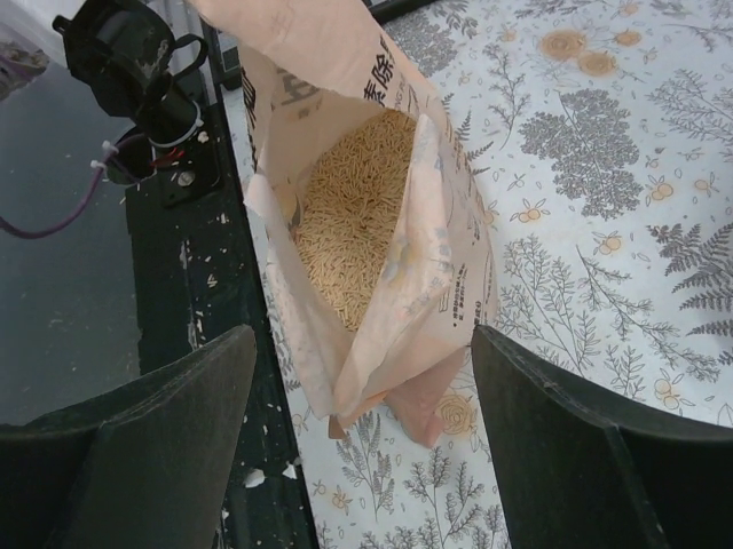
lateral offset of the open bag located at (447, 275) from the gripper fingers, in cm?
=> Roughly 3.0 cm right.
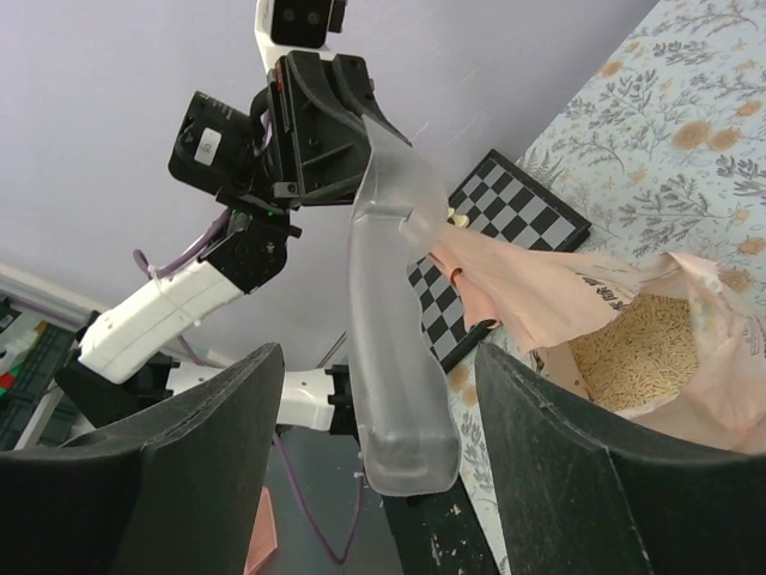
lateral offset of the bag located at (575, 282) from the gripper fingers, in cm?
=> Roughly 12.3 cm right.
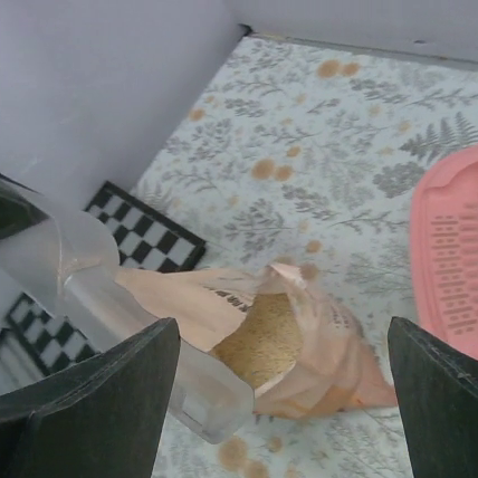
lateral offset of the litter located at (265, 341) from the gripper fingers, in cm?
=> Roughly 2.2 cm left.
